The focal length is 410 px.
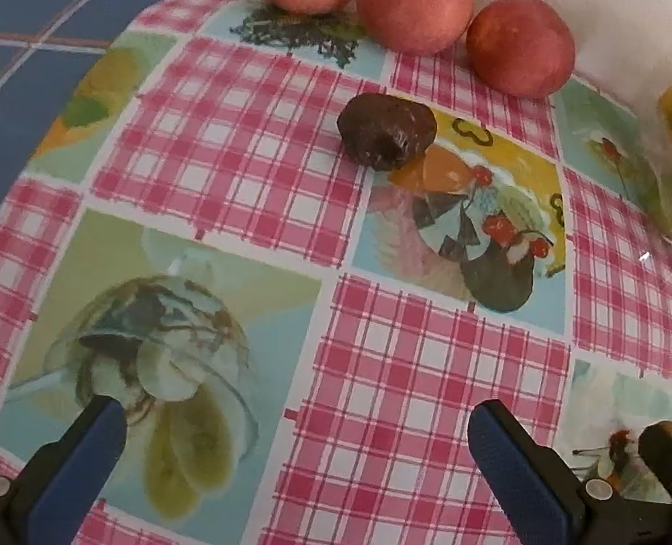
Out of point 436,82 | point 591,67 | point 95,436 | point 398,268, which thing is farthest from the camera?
point 591,67

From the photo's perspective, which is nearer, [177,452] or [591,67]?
[177,452]

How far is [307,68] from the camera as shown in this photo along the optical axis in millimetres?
219

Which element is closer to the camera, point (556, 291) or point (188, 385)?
point (188, 385)

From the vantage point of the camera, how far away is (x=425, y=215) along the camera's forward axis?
19.1cm

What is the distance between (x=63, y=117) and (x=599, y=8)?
1.303 feet

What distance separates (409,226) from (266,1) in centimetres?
20.1

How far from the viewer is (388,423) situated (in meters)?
0.16

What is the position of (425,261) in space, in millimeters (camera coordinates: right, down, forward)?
(41, -5, 183)

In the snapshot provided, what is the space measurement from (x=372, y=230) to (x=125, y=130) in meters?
0.13

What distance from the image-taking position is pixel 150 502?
0.414ft

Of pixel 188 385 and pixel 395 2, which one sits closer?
pixel 188 385

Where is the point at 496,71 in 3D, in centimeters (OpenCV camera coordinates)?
(10.7, -13.0, 23.1)

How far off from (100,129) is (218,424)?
0.16 m

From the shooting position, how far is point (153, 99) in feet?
0.62

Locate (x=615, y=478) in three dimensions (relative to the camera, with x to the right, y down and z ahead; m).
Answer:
(0.155, 0.109, 0.165)

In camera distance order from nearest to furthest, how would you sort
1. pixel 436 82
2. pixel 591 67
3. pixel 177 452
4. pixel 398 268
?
pixel 177 452 → pixel 398 268 → pixel 436 82 → pixel 591 67

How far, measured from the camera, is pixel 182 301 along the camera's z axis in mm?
157

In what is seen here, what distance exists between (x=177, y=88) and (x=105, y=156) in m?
0.06

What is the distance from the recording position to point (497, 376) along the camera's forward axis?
171mm

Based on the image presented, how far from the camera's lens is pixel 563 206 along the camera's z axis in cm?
21.7

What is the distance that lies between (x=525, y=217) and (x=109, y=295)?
20.7cm

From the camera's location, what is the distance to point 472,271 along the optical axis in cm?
18.6
